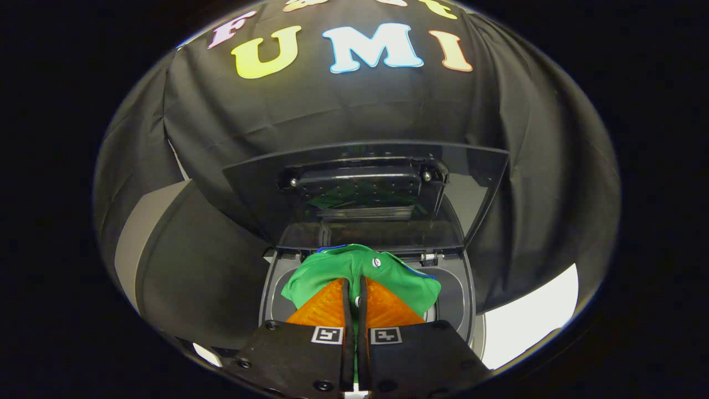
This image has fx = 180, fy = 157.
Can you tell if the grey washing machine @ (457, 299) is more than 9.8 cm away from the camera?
yes

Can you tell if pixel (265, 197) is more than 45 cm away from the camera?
no

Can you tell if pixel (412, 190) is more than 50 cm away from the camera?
no

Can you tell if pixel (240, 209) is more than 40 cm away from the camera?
yes

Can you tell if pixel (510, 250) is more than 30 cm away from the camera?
yes

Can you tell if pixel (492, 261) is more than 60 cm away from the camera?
yes

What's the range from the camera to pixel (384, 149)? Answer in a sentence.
The estimated depth of pixel (384, 149) from the camera is 17.7 cm.

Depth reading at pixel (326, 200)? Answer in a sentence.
Pixel (326, 200) appears at a camera distance of 23.1 cm.

